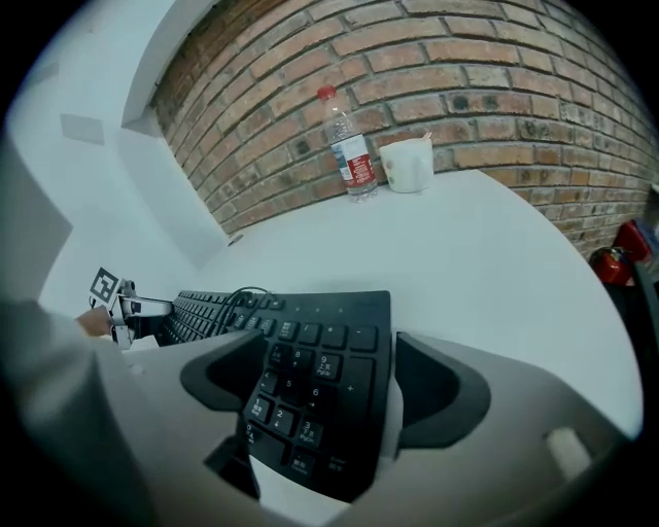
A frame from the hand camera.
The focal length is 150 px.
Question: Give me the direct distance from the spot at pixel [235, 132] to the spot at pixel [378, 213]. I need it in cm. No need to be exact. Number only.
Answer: 44

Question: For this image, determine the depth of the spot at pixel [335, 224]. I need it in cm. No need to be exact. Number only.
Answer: 28

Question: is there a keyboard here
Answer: Yes

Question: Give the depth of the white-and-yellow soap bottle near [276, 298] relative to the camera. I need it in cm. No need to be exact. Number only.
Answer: Not found

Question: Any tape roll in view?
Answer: No

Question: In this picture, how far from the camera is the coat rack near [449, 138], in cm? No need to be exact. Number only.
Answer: No coat rack visible

